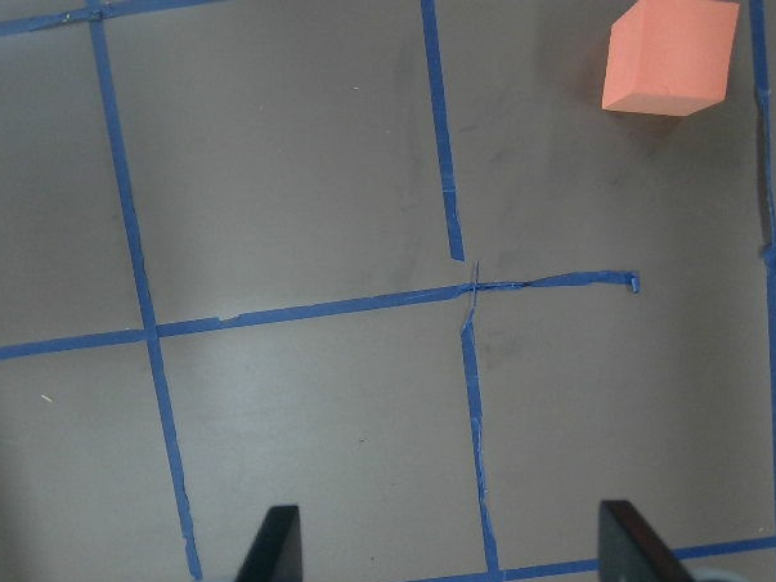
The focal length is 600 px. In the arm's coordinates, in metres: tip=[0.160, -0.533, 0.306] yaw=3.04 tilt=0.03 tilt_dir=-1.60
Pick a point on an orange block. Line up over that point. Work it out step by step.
Orange block: pixel (671, 45)
Spot straight below the gripper: (423, 356)
Offset right in the picture ≈ 0.163 m
Offset up in the picture ≈ 0.207 m
Picture right, in the arm's axes = (cos(yaw), sin(yaw)) = (cos(3.04), sin(3.04)) = (-0.995, 0.101)
Picture up, in the arm's axes = (-sin(yaw), cos(yaw)) = (-0.101, -0.995)
Move = offset right × picture right + offset up × picture up = 0.163 × (-0.995, 0.101) + 0.207 × (-0.101, -0.995) = (-0.183, -0.190) m
Target = tip + move = (0.160, -0.533) + (-0.183, -0.190) = (-0.023, -0.723) m
Distance to move = √((-0.183)² + (-0.190)²) = 0.264 m
Lined up before the move (within 0.02 m)? 0.264 ≥ 0.02, so no
